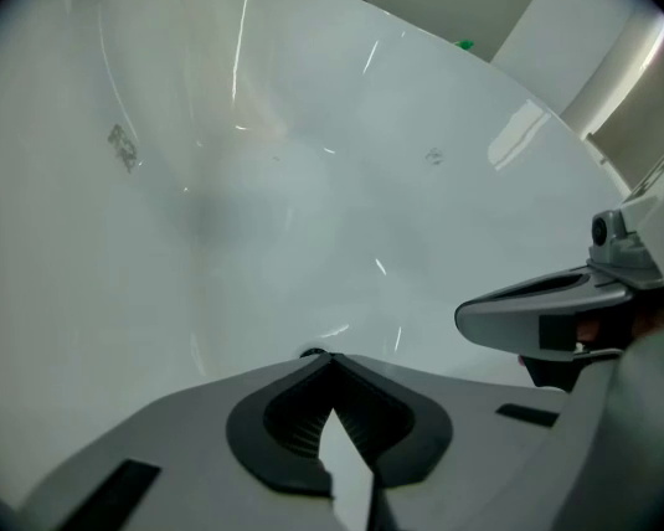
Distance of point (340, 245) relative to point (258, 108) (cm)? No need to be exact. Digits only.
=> 50
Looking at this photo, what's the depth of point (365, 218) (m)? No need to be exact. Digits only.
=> 0.44
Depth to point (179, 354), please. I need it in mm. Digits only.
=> 185
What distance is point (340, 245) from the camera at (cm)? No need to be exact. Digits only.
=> 41
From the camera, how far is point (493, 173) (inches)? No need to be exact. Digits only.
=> 9
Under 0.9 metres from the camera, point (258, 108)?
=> yep
